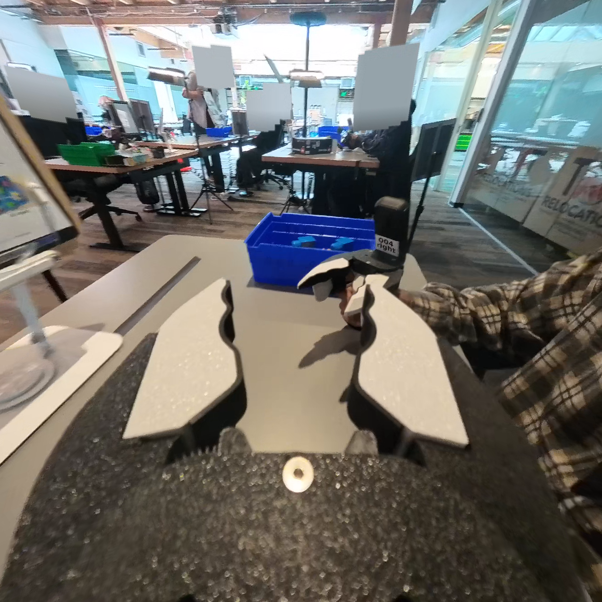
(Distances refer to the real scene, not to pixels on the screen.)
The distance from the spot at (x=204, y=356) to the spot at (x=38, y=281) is 2.64 metres.
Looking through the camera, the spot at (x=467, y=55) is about 3.95 metres away.
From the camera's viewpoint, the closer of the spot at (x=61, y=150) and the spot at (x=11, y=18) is the spot at (x=61, y=150).
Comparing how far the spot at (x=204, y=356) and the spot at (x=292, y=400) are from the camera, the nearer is the spot at (x=204, y=356).
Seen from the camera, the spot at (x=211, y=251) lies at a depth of 0.71 metres.
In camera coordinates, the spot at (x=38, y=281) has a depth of 1.88 metres.
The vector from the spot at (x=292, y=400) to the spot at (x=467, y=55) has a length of 5.96 metres.
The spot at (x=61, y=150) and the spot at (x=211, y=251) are 2.10 metres apart.
